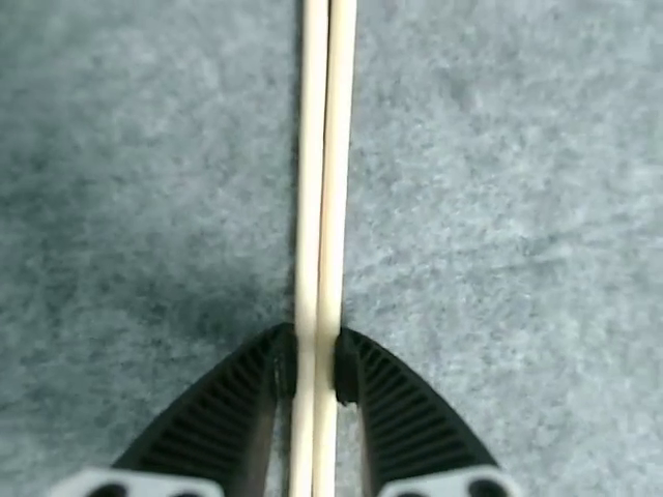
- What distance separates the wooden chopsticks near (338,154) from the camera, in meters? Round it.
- 0.11 meters
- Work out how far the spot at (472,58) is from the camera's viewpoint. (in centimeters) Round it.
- 11 centimeters
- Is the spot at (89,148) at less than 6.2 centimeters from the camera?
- nope
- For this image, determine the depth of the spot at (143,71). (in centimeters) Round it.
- 11 centimeters
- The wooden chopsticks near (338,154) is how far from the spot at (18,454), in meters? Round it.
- 0.11 meters
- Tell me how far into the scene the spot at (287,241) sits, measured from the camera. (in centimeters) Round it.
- 11 centimeters
